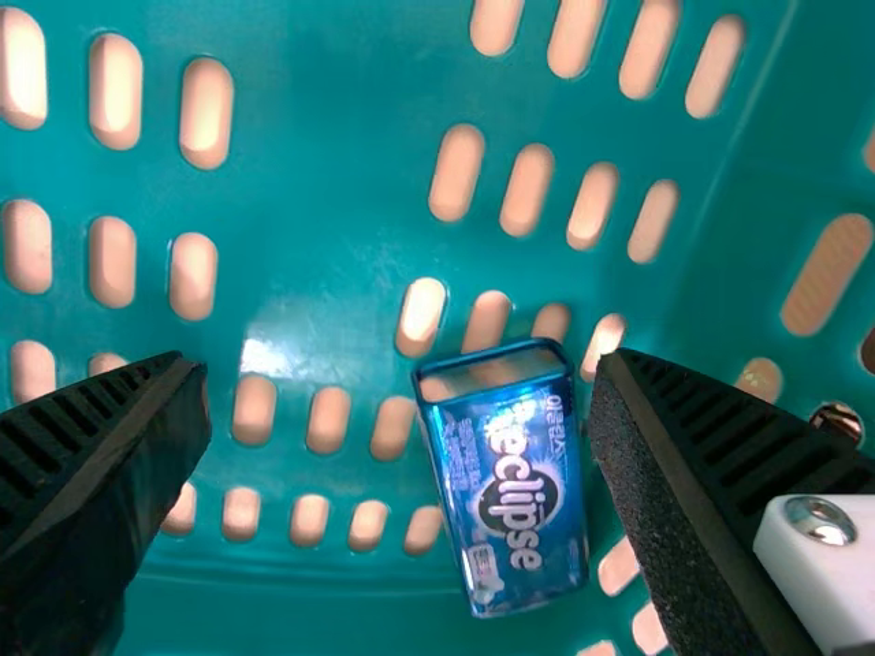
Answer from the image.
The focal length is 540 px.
What's the minimum gripper opening that fits around the blue box?
~3.7 cm
How far from the camera would you say the teal basket is?
~13.8 cm
Checking: how far is the blue box from my camera right now?
~12.9 cm
